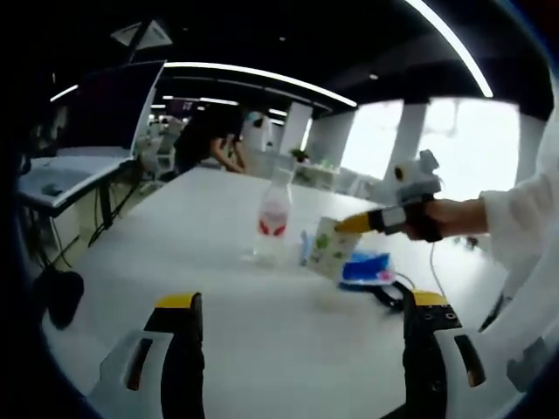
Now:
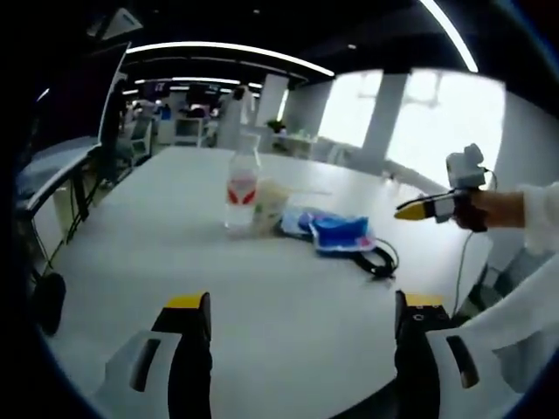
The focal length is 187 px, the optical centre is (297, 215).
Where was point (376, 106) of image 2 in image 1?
[397, 138]
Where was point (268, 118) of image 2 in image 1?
[292, 146]
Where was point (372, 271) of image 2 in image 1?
[391, 304]
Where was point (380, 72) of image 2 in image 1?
[401, 102]
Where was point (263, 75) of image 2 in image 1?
[288, 103]
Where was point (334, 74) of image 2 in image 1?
[356, 105]
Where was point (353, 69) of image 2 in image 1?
[374, 99]
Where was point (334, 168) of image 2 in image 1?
[355, 200]
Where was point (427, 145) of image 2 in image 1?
[446, 176]
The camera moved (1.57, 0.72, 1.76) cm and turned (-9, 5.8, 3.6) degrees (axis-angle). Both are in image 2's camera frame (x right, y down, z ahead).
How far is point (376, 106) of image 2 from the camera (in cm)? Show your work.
In image 1: (397, 138)
Lens distortion: too large to triangulate
Depth: about 272.1 cm
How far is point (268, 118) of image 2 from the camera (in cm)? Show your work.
In image 1: (292, 146)
Lens distortion: too large to triangulate
Depth: about 503.3 cm
